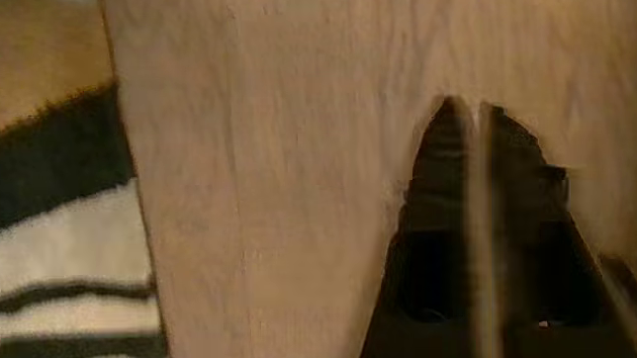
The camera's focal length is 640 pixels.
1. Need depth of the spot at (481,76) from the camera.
0.541 m.
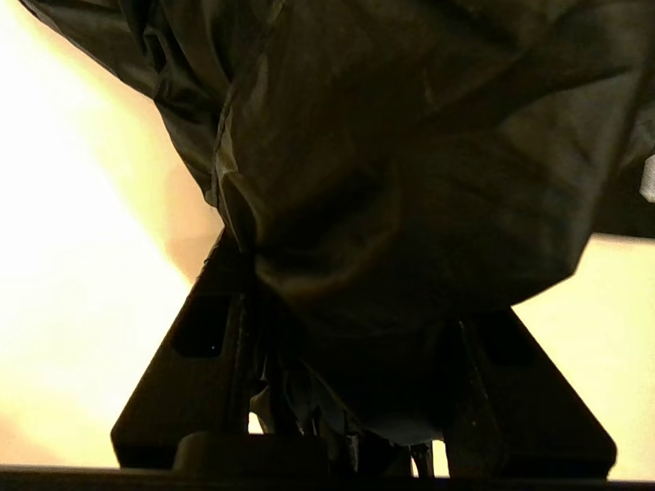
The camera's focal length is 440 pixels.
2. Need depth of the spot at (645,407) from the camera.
0.416 m.
